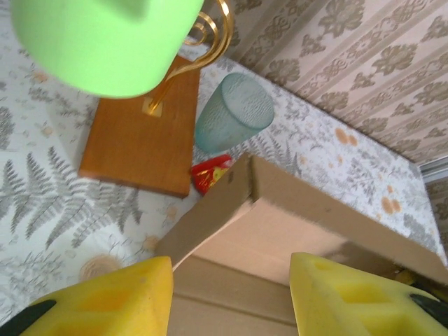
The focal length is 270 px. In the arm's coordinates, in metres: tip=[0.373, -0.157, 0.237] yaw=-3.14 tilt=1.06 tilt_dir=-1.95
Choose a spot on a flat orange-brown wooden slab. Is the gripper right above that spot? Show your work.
Flat orange-brown wooden slab: at (141, 140)
Where the gripper would land: (104, 296)
Error right in the image ~ 0.005 m
Error up in the image ~ 0.164 m
Image right, in the arm's axes = (cos(yaw), sin(yaw)) = (cos(-3.14), sin(-3.14)) = (-1.000, -0.002)
Image up, in the arm's axes = (-sin(yaw), cos(yaw)) = (0.002, -1.000)
Move = error right * image right + error up * image up = 0.005 * (-1.000, -0.002) + 0.164 * (0.002, -1.000) = (-0.005, -0.164) m
New position = tip + move = (0.373, -0.157) + (-0.005, -0.164) = (0.368, -0.321) m
Length of the move = sqrt((-0.005)**2 + (-0.164)**2) = 0.164 m
Lined up (within 0.02 m)? 0.164 >= 0.02, so no
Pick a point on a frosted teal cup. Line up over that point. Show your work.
Frosted teal cup: at (231, 113)
Where the gripper would land: (104, 296)
Error right in the image ~ 0.075 m
Error up in the image ~ 0.176 m
Image right, in the arm's axes = (cos(yaw), sin(yaw)) = (cos(-3.14), sin(-3.14)) = (-1.000, -0.002)
Image up, in the arm's axes = (-sin(yaw), cos(yaw)) = (0.002, -1.000)
Move = error right * image right + error up * image up = 0.075 * (-1.000, -0.002) + 0.176 * (0.002, -1.000) = (-0.075, -0.176) m
New position = tip + move = (0.373, -0.157) + (-0.075, -0.176) = (0.298, -0.333) m
Length of the move = sqrt((-0.075)**2 + (-0.176)**2) = 0.191 m
Lined up before the move (within 0.02 m)? 0.191 >= 0.02, so no
